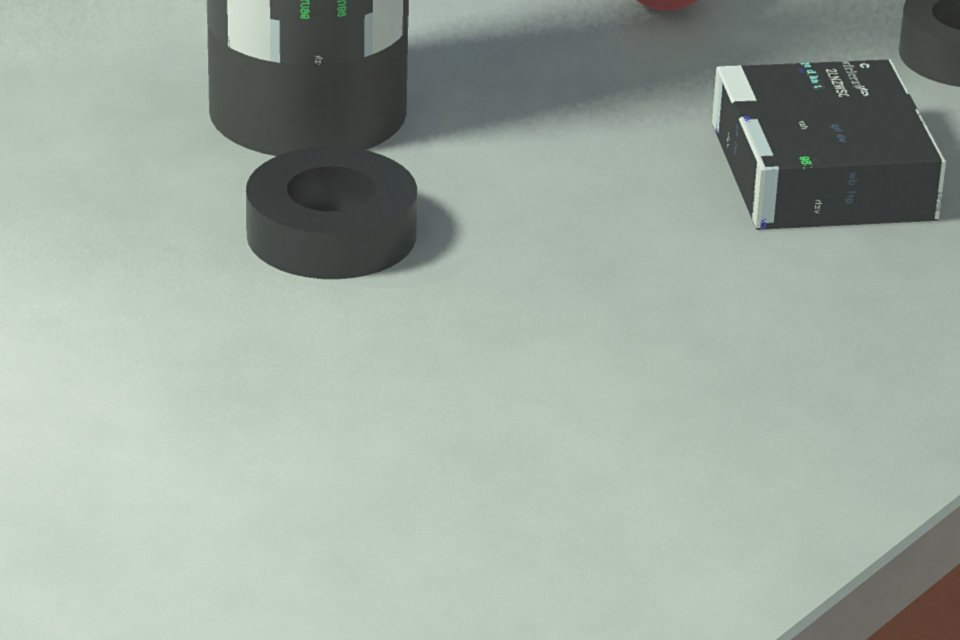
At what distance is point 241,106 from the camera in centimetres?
116.6

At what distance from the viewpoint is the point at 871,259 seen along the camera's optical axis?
3.674 feet

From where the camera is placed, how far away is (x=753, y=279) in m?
1.106

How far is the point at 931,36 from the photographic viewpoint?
4.024ft

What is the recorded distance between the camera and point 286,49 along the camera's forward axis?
1.144 meters

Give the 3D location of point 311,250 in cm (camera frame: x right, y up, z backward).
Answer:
(-5.9, 2.4, -109.2)

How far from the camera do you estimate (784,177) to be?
112.3cm

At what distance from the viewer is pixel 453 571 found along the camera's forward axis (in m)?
0.958

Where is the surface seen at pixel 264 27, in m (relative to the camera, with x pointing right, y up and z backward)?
(-0.079, 0.107, -1.141)

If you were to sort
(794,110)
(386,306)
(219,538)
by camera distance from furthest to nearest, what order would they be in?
1. (794,110)
2. (386,306)
3. (219,538)

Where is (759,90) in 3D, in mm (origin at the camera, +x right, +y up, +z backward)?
(105, 86, -1169)

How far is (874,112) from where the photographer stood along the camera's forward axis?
1.157 metres

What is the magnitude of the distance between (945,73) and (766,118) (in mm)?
114

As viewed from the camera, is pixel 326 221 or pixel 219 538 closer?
pixel 219 538

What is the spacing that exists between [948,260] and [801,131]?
7.3 centimetres

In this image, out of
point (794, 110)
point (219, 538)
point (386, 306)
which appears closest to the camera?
point (219, 538)

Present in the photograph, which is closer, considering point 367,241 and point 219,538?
point 219,538

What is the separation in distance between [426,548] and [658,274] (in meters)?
0.183

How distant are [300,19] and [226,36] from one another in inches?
1.36

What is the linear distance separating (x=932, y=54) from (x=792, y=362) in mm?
218

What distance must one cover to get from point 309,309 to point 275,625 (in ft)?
0.576

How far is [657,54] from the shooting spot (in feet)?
4.091
